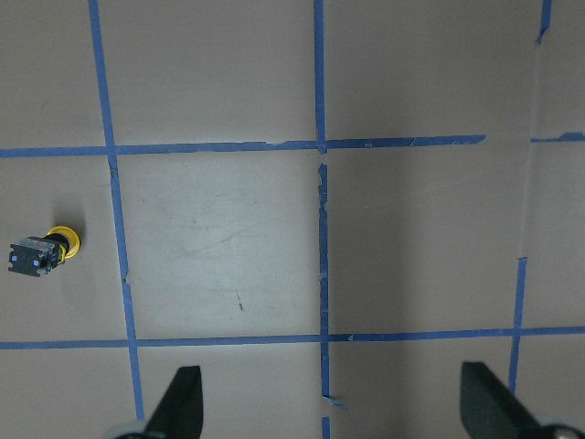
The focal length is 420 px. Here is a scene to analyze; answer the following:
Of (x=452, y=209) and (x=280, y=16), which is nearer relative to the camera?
(x=280, y=16)

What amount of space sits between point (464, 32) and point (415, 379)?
0.42m

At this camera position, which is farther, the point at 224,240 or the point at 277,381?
the point at 277,381

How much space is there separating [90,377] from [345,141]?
1.433 ft

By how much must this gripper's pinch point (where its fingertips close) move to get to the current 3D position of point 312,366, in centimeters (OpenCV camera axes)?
(0.9, 12.7, 37.9)

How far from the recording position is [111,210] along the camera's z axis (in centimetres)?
49.8

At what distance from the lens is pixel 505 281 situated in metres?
0.52

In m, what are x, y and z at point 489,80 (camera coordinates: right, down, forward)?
(0.215, -0.156, 0.469)

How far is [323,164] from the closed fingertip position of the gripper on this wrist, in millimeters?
350

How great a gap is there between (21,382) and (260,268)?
347 mm

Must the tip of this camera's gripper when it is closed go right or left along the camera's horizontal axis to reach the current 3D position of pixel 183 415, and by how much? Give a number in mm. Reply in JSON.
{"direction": "left", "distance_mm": 45}

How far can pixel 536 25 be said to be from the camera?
0.46 metres

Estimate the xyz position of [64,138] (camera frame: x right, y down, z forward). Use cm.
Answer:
(-26.2, -9.4, 48.0)

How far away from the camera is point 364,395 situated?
54.8cm

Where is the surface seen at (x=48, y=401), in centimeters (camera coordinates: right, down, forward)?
(-32.0, 23.4, 54.9)

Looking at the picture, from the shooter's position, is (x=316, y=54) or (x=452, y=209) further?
(x=452, y=209)

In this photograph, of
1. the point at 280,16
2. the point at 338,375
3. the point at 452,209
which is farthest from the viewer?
the point at 338,375

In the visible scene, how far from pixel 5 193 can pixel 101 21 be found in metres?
0.23

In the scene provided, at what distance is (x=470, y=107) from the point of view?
18.69 inches

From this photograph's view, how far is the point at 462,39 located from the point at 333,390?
1.460 ft

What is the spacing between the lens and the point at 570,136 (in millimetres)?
482

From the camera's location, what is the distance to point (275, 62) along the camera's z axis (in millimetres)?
464

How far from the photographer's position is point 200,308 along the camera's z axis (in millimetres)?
523

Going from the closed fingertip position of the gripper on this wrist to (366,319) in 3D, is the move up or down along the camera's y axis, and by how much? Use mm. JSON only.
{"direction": "down", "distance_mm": 65}

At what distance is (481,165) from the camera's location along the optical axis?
0.49 meters

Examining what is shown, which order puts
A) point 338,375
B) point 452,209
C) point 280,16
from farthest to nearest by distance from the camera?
1. point 338,375
2. point 452,209
3. point 280,16

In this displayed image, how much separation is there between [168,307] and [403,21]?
1.400 feet
